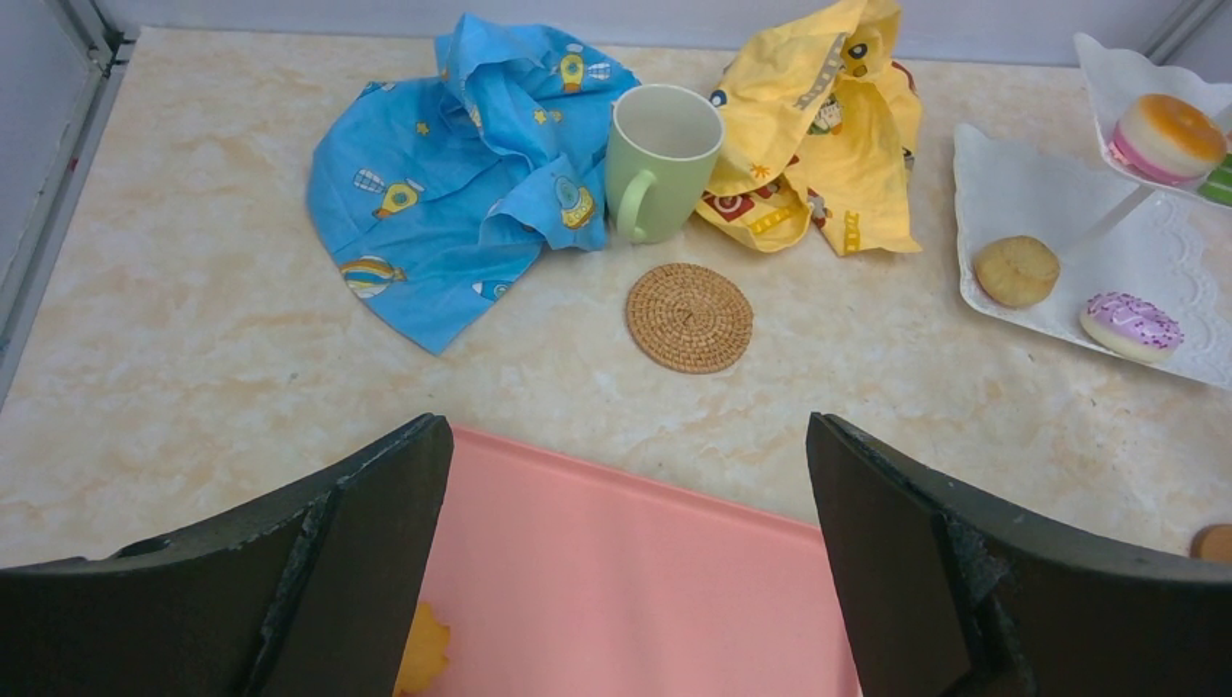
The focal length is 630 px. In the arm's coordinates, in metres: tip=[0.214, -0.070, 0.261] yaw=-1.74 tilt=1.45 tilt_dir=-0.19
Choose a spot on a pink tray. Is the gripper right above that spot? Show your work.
Pink tray: pixel (618, 587)
Spot straight below the gripper: (562, 619)
Gap right in the image ≈ 0.032 m
Gap up in the image ≈ 0.019 m
Image right, in the arm's axes = (cos(yaw), sin(yaw)) = (cos(-1.74), sin(-1.74)) = (-0.168, -0.986)
Image up, in the arm's axes = (-sin(yaw), cos(yaw)) = (0.986, -0.168)
Move = gap right * image right + gap up * image up = 0.032 * (-0.168, -0.986) + 0.019 * (0.986, -0.168) = (0.013, -0.035) m
Goal = tip + move = (0.214, -0.070) + (0.013, -0.035) = (0.227, -0.105) m
Length of the move = sqrt(0.013^2 + (-0.035)^2) = 0.037 m
Lined up (within 0.02 m)? 0.037 >= 0.02, so no
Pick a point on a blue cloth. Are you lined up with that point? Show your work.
Blue cloth: pixel (455, 182)
Spot straight below the gripper: (562, 619)
Gap right in the image ≈ -0.105 m
Gap up in the image ≈ 0.317 m
Image right, in the arm's axes = (cos(yaw), sin(yaw)) = (cos(-1.74), sin(-1.74)) = (-0.168, -0.986)
Image up, in the arm's axes = (-sin(yaw), cos(yaw)) = (0.986, -0.168)
Move = gap right * image right + gap up * image up = -0.105 * (-0.168, -0.986) + 0.317 * (0.986, -0.168) = (0.330, 0.050) m
Goal = tip + move = (0.214, -0.070) + (0.330, 0.050) = (0.544, -0.020) m
Length of the move = sqrt(0.330^2 + 0.050^2) = 0.334 m
Lined up (within 0.02 m)? 0.334 >= 0.02, so no
